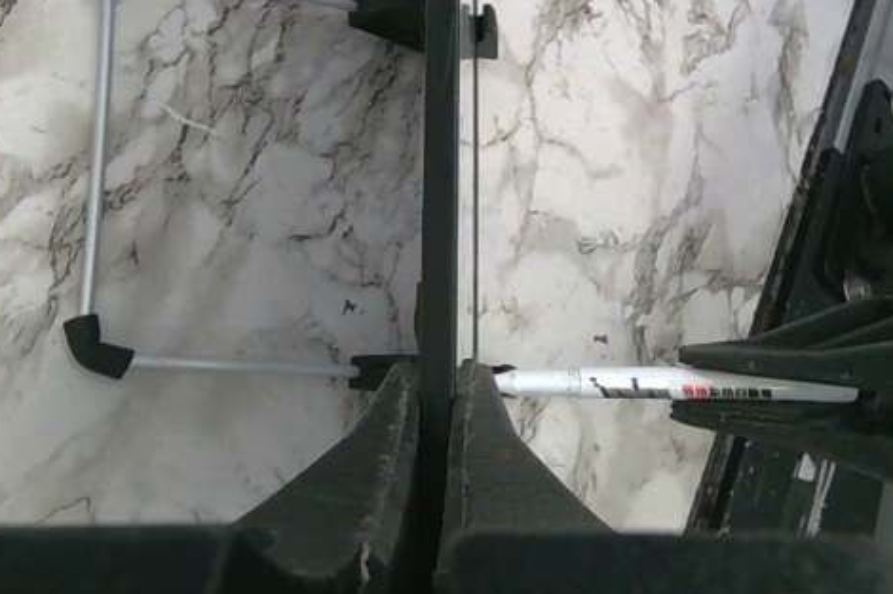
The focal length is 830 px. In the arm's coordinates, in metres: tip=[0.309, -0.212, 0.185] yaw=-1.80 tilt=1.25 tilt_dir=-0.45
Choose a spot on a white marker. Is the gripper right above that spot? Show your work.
White marker: pixel (589, 382)
Where the gripper would land: (190, 459)
Offset right in the picture ≈ 0.091 m
Offset up in the picture ≈ 0.019 m
Picture right, in the arm's axes = (cos(yaw), sin(yaw)) = (cos(-1.80), sin(-1.80)) = (-0.227, -0.974)
Picture up, in the arm's axes = (-sin(yaw), cos(yaw)) = (0.974, -0.227)
Move = offset right · picture right + offset up · picture up = 0.091 · (-0.227, -0.974) + 0.019 · (0.974, -0.227) = (-0.002, -0.093) m
Goal = tip + move = (0.309, -0.212) + (-0.002, -0.093) = (0.307, -0.305) m
Distance to move = √((-0.002)² + (-0.093)²) = 0.093 m
Lined up (within 0.02 m)? 0.093 ≥ 0.02, so no
